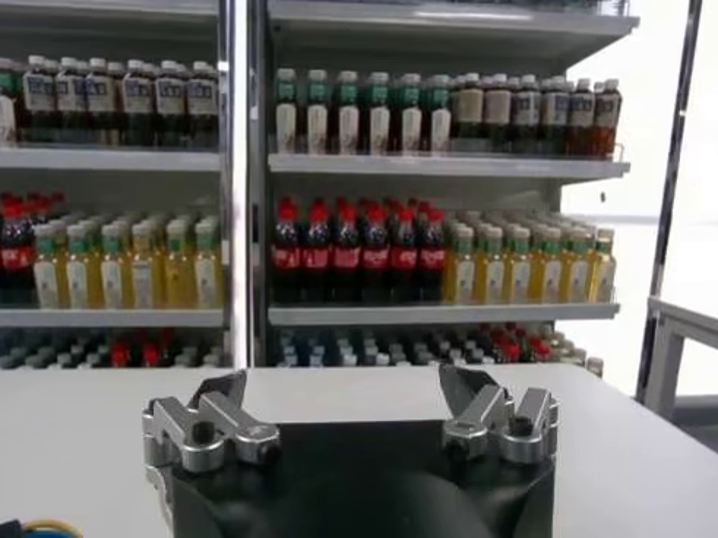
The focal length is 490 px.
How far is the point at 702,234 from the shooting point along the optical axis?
1.978m

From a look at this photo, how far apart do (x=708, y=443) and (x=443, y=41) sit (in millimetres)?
1887

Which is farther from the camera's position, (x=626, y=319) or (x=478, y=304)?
(x=626, y=319)

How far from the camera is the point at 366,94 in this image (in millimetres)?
1157

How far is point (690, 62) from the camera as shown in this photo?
1.104 m

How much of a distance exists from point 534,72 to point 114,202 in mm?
1301

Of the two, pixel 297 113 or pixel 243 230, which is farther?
pixel 297 113

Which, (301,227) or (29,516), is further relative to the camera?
(301,227)

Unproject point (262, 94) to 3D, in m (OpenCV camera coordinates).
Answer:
(-0.204, -0.367, 1.012)

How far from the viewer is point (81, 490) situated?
37.3 centimetres

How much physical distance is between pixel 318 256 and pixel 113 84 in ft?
1.981

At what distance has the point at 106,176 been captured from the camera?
1345 millimetres

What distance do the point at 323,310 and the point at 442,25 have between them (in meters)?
0.726

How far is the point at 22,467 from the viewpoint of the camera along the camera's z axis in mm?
398

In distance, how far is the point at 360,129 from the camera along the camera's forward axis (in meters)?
1.179

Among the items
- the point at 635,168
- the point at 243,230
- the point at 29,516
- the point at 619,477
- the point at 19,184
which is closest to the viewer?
the point at 29,516

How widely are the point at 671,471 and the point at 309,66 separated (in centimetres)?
126.5

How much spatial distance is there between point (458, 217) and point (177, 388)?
3.395 feet

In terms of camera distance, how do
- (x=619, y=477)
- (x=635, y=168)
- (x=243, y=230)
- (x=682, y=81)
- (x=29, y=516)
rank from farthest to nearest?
1. (x=635, y=168)
2. (x=682, y=81)
3. (x=243, y=230)
4. (x=619, y=477)
5. (x=29, y=516)

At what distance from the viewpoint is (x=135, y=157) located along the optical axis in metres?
1.059

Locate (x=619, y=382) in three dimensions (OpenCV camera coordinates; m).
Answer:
(1.004, 0.438, 1.913)

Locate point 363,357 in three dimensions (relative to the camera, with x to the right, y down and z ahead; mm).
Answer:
(9, 230, 1264)

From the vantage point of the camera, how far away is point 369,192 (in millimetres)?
1469
